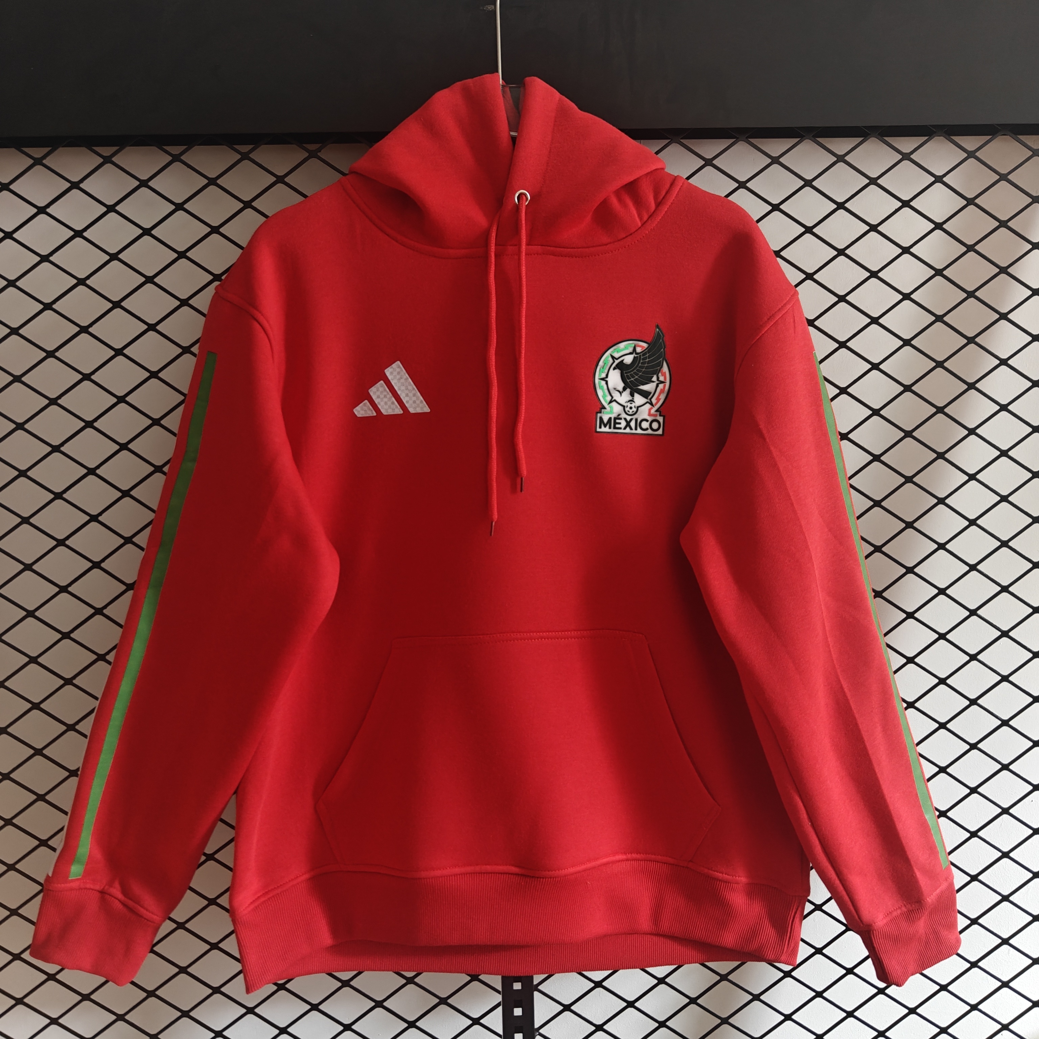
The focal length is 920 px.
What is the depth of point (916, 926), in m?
0.792
